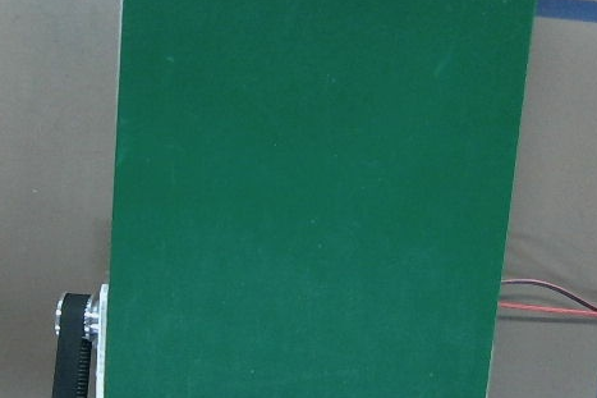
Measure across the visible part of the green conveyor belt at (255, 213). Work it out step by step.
Real size ≈ 14.5 cm
Endpoints: (114, 207), (505, 225)
Size in the image = √((505 - 114)² + (225 - 207)²) = 391 px
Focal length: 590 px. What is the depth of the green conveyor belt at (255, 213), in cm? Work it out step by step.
Depth = focal length · real size / size in the image = 590 · 14.5 / 391 = 21.9 cm
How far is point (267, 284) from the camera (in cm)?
22.5
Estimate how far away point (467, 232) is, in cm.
22.3
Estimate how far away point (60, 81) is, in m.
0.283
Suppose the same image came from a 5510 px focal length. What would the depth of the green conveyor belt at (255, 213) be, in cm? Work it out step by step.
Depth = focal length · real size / size in the image = 5510 · 14.5 / 391 = 204.3 cm
